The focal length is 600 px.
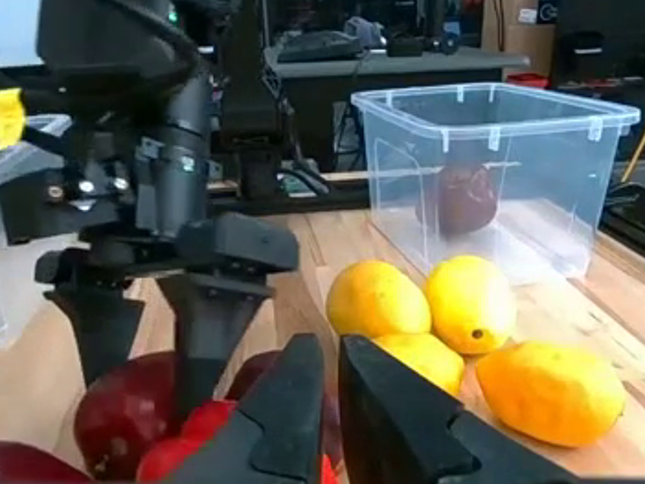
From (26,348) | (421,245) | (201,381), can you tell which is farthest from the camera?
(421,245)

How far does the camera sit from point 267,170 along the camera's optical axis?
0.75 metres

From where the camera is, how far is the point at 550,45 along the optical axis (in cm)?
234.3

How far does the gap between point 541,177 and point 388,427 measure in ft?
1.53

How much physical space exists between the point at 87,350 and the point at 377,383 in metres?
0.32

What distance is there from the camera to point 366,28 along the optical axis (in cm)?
134.5

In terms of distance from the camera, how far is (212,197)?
0.79 m

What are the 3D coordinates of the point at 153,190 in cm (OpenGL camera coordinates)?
(-8.9, 2.7, -30.7)

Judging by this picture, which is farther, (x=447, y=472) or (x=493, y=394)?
(x=493, y=394)

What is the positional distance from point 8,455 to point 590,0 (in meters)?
2.46

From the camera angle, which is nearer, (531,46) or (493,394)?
(493,394)

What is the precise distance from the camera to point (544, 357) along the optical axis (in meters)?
0.35

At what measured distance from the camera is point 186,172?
0.32 meters

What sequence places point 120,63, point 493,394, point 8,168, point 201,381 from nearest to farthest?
point 120,63 < point 201,381 < point 493,394 < point 8,168

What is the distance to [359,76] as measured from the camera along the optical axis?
103.1 cm

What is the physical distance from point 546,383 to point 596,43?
2.26m

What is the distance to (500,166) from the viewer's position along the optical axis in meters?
0.48

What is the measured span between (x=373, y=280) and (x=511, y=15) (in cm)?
228.2

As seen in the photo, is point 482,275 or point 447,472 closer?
point 447,472

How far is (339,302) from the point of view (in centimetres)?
42.7

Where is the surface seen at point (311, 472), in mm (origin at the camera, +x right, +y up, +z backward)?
(-1, -25, -64)

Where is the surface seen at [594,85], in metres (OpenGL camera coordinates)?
(1.026, 0.591, -2.340)

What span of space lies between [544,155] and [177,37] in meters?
0.33
